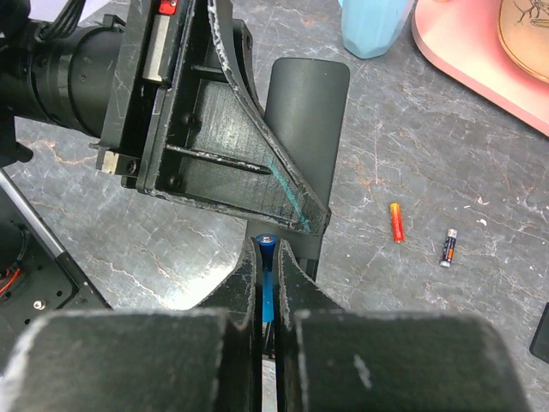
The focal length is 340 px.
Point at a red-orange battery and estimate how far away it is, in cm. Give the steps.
Location: (395, 208)
Edges: (394, 202), (399, 242)
Span in the image = √((399 - 394)² + (242 - 202)²) = 40 px
True span ≈ 4.4 cm
Depth = focal length × true span / span in the image = 340 × 4.4 / 40 = 37.4 cm
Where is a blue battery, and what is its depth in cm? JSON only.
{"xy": [266, 240], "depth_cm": 14.3}
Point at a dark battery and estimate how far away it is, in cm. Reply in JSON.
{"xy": [447, 257], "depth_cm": 35.0}
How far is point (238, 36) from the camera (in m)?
0.18
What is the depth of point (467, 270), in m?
0.35
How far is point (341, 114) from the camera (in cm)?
15.9
